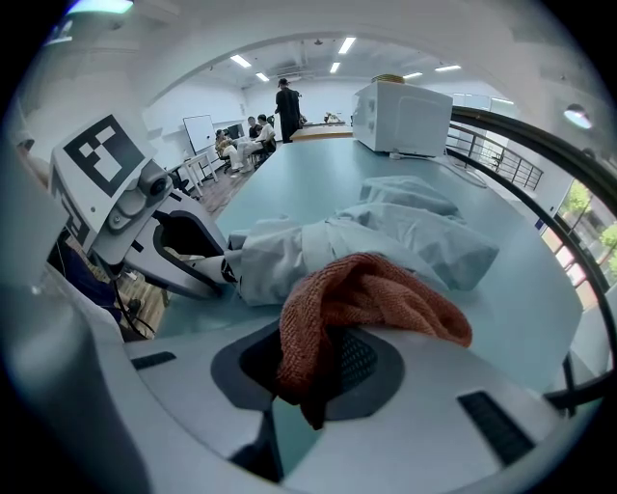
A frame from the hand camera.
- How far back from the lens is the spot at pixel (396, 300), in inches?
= 2.7
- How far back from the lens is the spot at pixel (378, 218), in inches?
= 3.6
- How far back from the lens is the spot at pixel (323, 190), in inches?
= 11.4
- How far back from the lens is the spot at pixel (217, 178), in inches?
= 122.2
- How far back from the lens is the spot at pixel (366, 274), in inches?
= 3.4
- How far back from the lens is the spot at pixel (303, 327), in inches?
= 2.6
